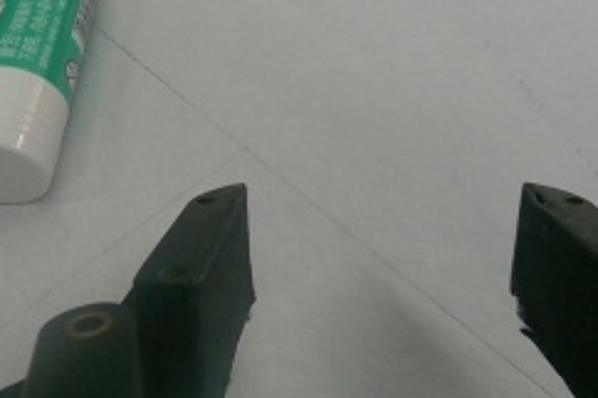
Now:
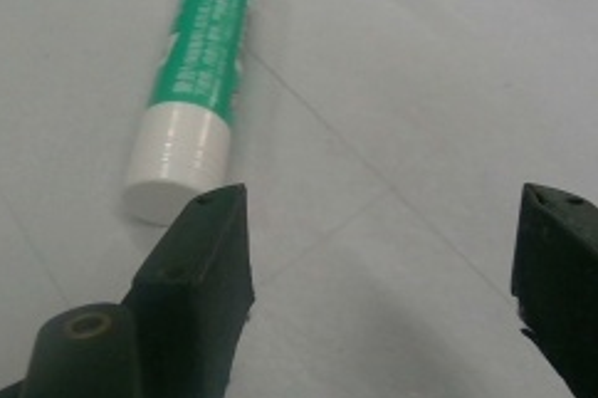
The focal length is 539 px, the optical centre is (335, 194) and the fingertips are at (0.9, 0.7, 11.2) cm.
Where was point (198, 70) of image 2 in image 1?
[25, 36]
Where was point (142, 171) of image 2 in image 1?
out of view
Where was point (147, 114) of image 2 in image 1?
out of view
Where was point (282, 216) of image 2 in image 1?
[129, 183]
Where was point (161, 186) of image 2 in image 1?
out of view
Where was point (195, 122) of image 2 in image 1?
[21, 87]
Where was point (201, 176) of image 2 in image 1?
[28, 140]
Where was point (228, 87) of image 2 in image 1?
[62, 55]
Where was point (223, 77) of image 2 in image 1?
[55, 45]
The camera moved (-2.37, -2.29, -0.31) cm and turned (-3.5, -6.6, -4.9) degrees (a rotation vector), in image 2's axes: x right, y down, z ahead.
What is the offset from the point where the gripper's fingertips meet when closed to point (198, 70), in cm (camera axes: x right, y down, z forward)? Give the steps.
Match in image 1: (25, 36)
Lens distortion: small
Corrected for the turn = (25, 36) rotated by (3.5, 6.6, 4.9) degrees = (113, -13)
Parallax in x = 113 - 198 = -85 px
Pixels from centre = 113 - 335 = -222 px
Depth = (focal length * move right - pixels from centre * move ahead) / parallax = (539 * (-2.37) - (-222) * (-0.31)) / (-85) = (-1277.43 - 68.82) / (-85) = -1346.25 / (-85) = 15.8 cm
Right of the camera = (x - centre x) * depth / focal length = (198 - 335) * 15.8 / 539 = -4.0 cm
Down from the camera = (y - centre y) * depth / focal length = (70 - 194) * 15.8 / 539 = -3.6 cm
Offset = (right, down, depth) - fingertips = (-4.0, -3.6, 15.8) - (0.9, 0.7, 11.2) = (-4.9, -4.3, 4.6) cm
Is that point where the fingertips would close? no
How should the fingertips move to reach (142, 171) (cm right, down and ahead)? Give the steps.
Match in image 1: out of view, so can't triangulate
Depth by eye: about 13.6 cm
Right of the camera = (x - centre x) * depth / focal length = (142 - 335) * 13.6 / 539 = -4.9 cm
Down from the camera = (y - centre y) * depth / focal length = (171 - 194) * 13.6 / 539 = -0.6 cm
Offset = (right, down, depth) - fingertips = (-4.9, -0.6, 13.6) - (0.9, 0.7, 11.2) = (-5.8, -1.3, 2.4) cm
Is that point where the fingertips would close? no
